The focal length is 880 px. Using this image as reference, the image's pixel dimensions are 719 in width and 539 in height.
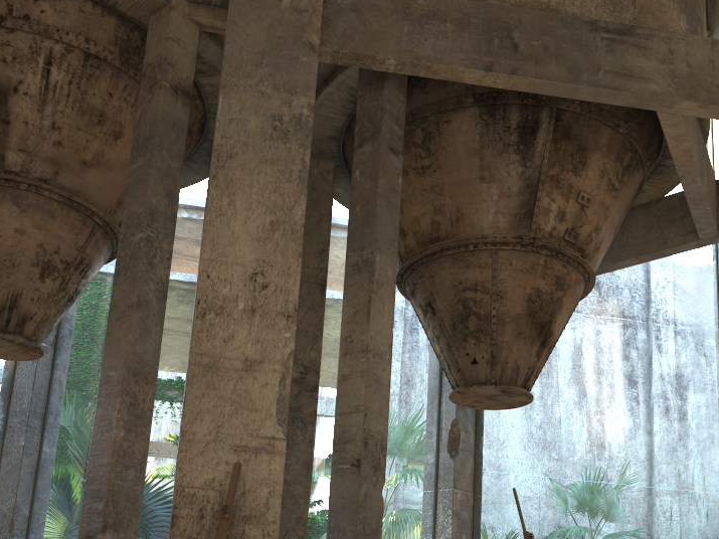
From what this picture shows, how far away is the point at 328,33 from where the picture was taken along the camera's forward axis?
740 centimetres

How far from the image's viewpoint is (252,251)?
5.59 m

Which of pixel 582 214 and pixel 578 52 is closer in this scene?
pixel 578 52

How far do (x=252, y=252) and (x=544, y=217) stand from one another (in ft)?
12.0

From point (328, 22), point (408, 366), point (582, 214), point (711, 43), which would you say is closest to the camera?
point (328, 22)

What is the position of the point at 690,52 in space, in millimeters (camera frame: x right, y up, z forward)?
(2748, 1760, 7908)

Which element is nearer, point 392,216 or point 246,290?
point 246,290

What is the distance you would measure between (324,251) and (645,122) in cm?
337

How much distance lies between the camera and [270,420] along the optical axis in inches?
204

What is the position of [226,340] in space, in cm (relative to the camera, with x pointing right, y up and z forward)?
(-80, -42, 533)

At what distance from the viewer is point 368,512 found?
651cm

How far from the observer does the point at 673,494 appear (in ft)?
168

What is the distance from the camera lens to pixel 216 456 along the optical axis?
5034 mm

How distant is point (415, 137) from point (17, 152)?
356cm

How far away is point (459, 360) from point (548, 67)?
106 inches

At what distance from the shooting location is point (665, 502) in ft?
166

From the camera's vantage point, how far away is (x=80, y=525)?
246 inches

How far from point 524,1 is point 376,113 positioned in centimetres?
153

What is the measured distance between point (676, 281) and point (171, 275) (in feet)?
102

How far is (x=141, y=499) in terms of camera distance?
21.0 feet

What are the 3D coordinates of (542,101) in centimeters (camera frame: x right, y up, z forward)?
(162, 146, 831)

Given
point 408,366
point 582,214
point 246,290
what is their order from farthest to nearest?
1. point 408,366
2. point 582,214
3. point 246,290

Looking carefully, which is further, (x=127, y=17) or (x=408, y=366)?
(x=408, y=366)
